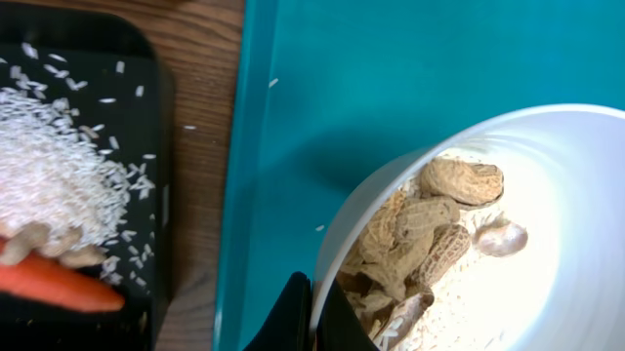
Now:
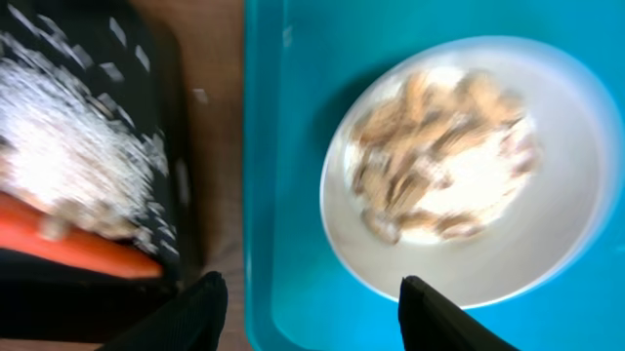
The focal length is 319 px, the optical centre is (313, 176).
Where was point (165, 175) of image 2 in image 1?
[149, 202]
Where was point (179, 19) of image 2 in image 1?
[180, 66]
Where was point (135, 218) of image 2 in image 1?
[106, 248]
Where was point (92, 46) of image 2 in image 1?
[96, 82]
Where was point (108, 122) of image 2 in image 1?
[99, 151]
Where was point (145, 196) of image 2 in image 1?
[123, 224]
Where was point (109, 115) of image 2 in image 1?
[101, 144]
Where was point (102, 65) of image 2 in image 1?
[102, 99]
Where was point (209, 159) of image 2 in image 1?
[191, 189]
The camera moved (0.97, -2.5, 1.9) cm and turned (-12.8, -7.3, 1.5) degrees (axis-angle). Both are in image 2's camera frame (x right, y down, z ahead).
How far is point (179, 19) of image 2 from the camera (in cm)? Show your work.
Same point in image 1: (180, 66)
Lens distortion: small
Corrected for the turn = (180, 66) rotated by (12.8, 7.3, -1.5) degrees = (210, -11)
Disparity in x = 210 − 179 = 31 px
Pixels from centre = 210 − 313 = -103 px
Depth = (focal length × move right − pixels from centre × move ahead) / disparity = (319 × 0.97 − (-103) × 1.9) / 31 = (309.43 − (-195.7)) / 31 = 505.13 / 31 = 16.3 cm
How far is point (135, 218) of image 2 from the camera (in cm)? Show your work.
Same point in image 1: (106, 248)
Lens distortion: small
Corrected for the turn = (106, 248) rotated by (12.8, 7.3, -1.5) degrees = (165, 177)
Disparity in y = 177 − 218 = -41 px
Pixels from centre = 177 − 176 = 1 px
Depth = (focal length × move down − pixels from centre × move ahead) / disparity = (319 × (-2.5) − 1 × 1.9) / (-41) = (-797.5 − 1.9) / (-41) = -799.4 / (-41) = 19.5 cm
